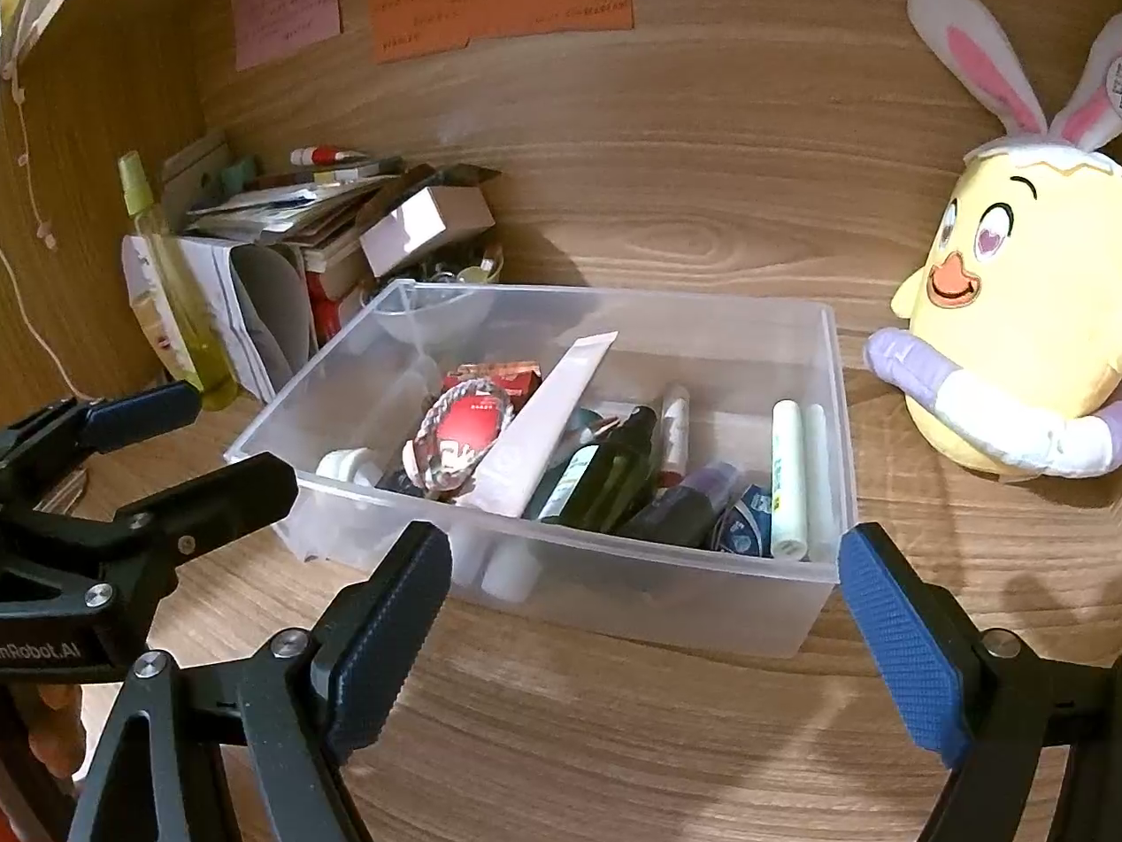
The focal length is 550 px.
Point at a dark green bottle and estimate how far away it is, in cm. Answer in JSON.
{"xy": [604, 476], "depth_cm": 22.6}
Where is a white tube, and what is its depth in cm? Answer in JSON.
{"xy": [786, 440], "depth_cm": 27.0}
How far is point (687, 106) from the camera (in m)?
0.315
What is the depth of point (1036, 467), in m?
0.180
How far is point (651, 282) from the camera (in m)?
0.397
